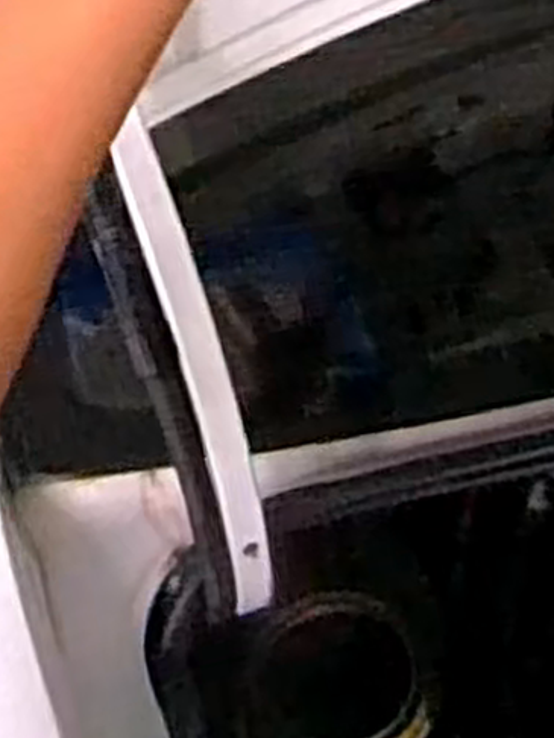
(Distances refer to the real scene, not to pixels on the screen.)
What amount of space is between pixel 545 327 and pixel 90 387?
0.60 m

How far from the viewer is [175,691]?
3.784ft

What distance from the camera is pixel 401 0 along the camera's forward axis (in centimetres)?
70.4

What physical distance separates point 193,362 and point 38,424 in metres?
0.17

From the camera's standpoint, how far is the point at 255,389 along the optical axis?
1113mm

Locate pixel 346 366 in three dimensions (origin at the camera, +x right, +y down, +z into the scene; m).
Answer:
(0.067, -0.003, 1.118)

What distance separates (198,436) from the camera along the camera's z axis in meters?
0.60

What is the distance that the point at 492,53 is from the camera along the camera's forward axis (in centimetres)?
104.1

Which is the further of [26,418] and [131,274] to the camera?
[26,418]

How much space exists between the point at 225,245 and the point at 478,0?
317mm

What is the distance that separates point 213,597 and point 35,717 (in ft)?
0.37

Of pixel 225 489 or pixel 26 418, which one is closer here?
pixel 225 489

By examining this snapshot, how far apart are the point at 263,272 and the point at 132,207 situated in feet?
1.63

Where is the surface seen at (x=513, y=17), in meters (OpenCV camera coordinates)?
(0.214, -0.317, 1.020)

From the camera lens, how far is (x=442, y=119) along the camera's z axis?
106.1 cm

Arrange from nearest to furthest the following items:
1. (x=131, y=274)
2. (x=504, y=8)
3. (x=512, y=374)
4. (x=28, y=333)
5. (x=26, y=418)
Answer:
(x=28, y=333), (x=131, y=274), (x=26, y=418), (x=504, y=8), (x=512, y=374)

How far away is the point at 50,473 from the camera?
72.5cm

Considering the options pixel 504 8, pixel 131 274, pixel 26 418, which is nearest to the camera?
pixel 131 274

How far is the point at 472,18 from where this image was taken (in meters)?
1.01

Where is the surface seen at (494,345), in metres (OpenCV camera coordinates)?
(0.216, -0.024, 1.160)

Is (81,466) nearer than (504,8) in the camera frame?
Yes

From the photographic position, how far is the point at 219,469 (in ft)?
2.00

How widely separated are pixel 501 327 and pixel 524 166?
16.2 centimetres
